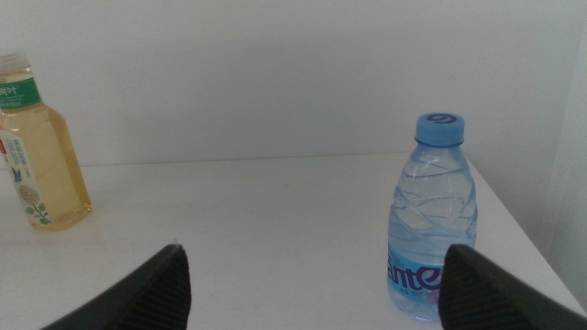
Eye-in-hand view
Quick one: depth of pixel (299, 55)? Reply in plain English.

22.8 in or so.

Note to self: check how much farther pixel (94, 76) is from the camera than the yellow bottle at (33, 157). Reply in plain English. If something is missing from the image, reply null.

Pixel (94, 76) is 5.8 in farther back.

